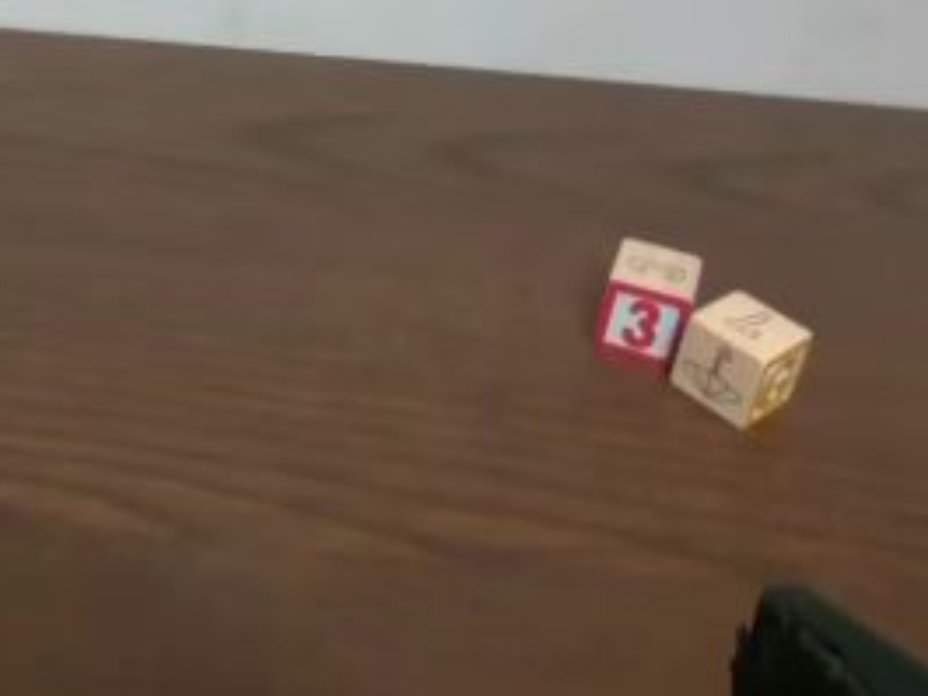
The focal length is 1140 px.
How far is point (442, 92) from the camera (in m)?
0.59
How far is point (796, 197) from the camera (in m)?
0.52
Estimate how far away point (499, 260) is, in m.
0.46
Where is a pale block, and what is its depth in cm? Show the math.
Position in the image: (747, 348)
Edge pixels: (687, 328), (793, 389)
Size in the image = √((793 - 687)² + (389 - 328)²) = 122 px
Real size ≈ 4.1 cm
Depth = focal length × real size / size in the image = 1140 × 4.1 / 122 = 38.3 cm
